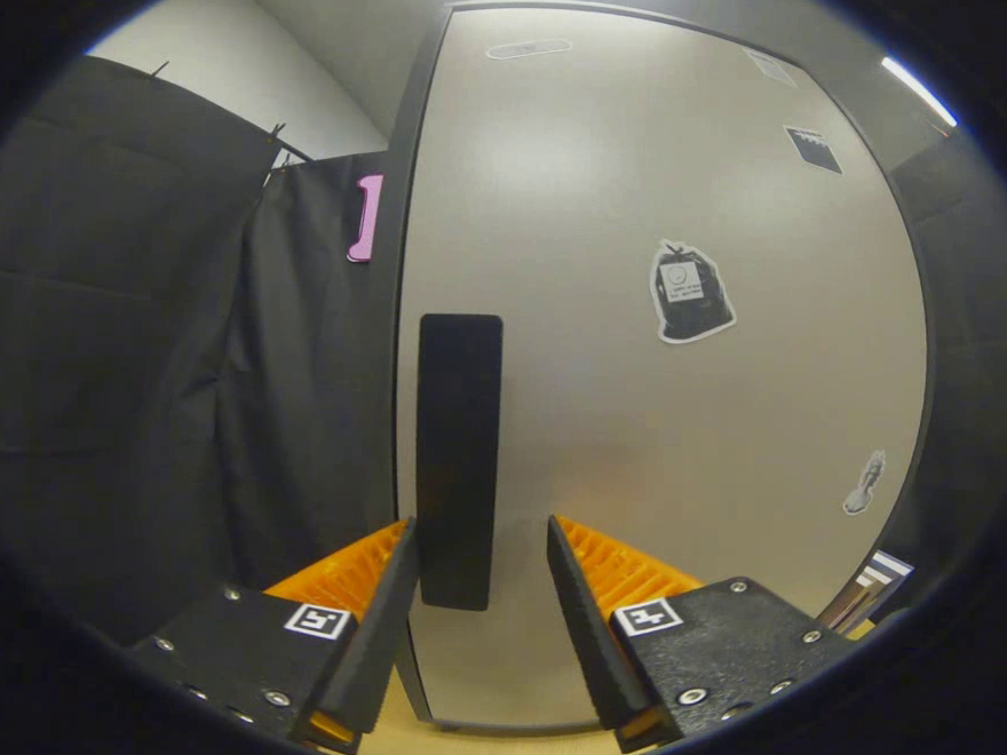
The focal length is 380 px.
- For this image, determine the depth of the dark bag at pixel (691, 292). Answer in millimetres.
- 151 millimetres.
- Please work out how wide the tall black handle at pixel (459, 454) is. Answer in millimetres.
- 30 millimetres.
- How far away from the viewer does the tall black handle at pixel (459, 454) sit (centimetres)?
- 13.0 centimetres.
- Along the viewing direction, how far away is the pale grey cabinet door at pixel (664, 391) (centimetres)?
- 15.0 centimetres.
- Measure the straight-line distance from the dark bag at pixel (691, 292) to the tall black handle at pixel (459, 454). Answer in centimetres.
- 12.8 centimetres.
